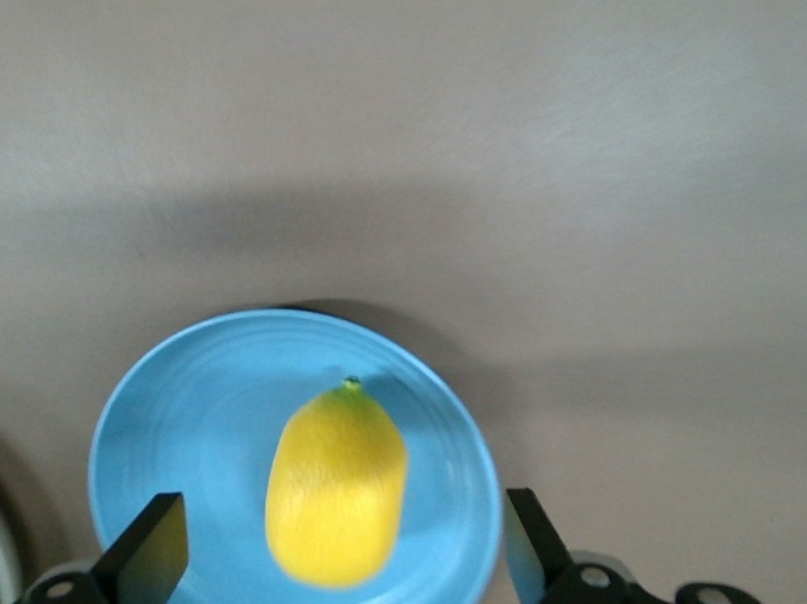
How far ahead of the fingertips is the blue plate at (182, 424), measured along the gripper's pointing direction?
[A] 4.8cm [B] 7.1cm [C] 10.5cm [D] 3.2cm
C
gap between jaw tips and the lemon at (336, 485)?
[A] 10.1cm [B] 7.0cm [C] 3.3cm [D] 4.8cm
D
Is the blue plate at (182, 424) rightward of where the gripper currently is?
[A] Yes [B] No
B
